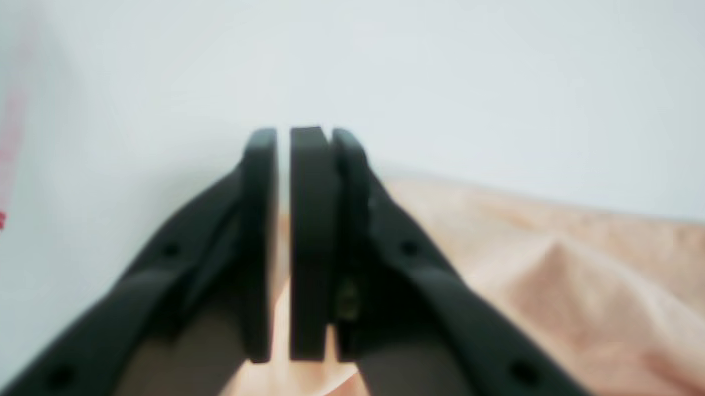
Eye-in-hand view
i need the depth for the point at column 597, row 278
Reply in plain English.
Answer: The camera is separated from the point at column 597, row 278 by 0.242 m.
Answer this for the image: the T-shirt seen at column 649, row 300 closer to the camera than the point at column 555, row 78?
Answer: yes
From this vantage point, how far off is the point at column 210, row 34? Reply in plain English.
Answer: The point at column 210, row 34 appears at a camera distance of 0.245 m.
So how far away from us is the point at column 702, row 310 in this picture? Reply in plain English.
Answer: In this image, the depth of the point at column 702, row 310 is roughly 0.255 m.
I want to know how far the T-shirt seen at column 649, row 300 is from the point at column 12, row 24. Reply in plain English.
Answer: A string stretched from the T-shirt seen at column 649, row 300 to the point at column 12, row 24 would measure 0.300 m.
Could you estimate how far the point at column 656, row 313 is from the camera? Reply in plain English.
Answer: Measured from the camera, the point at column 656, row 313 is 0.240 m away.
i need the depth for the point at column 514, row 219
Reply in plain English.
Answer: The point at column 514, row 219 has a depth from the camera of 0.249 m.
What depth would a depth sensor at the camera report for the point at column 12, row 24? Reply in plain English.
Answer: The point at column 12, row 24 is at a depth of 0.226 m.
